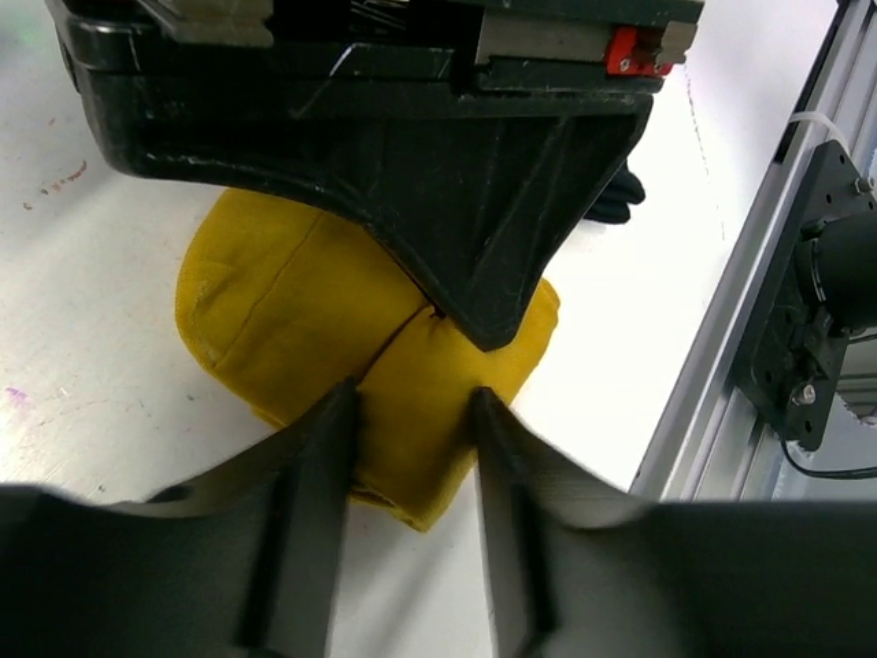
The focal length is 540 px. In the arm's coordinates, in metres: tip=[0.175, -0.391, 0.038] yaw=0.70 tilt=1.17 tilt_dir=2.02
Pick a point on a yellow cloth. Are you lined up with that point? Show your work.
Yellow cloth: pixel (293, 305)
Where the gripper would land, going straight down: (415, 396)
Offset right in the picture ≈ -0.032 m
Offset up in the picture ≈ 0.026 m
Picture right, in the arm's axes = (cos(yaw), sin(yaw)) = (cos(0.70), sin(0.70)) = (0.765, 0.644)
Picture up, in the arm's axes = (-sin(yaw), cos(yaw)) = (-0.644, 0.765)
Move = offset right * picture right + offset up * picture up = -0.032 * (0.765, 0.644) + 0.026 * (-0.644, 0.765) = (-0.041, -0.001) m
New position = tip + move = (0.175, -0.391) + (-0.041, -0.001) = (0.134, -0.392) m
Length of the move = sqrt((-0.041)^2 + (-0.001)^2) = 0.041 m
Lined up (within 0.02 m)? 0.041 >= 0.02, so no
